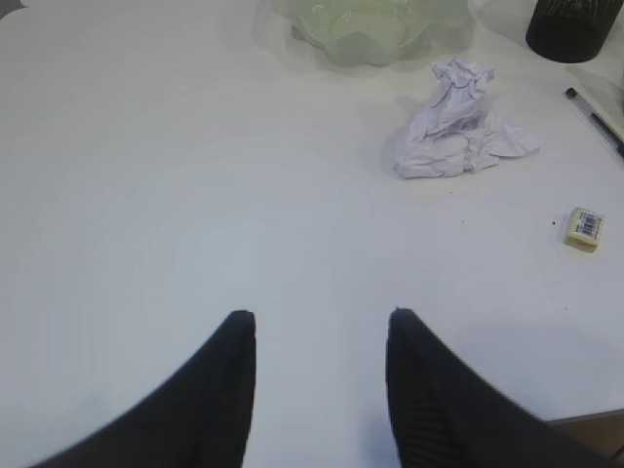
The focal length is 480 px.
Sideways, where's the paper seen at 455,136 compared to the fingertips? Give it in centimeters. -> Around 12.3cm to the right.
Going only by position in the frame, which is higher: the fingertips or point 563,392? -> In the frame, the fingertips appear higher than point 563,392.
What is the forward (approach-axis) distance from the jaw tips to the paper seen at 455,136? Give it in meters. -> It's 0.323m.
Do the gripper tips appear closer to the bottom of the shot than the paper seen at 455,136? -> Yes.
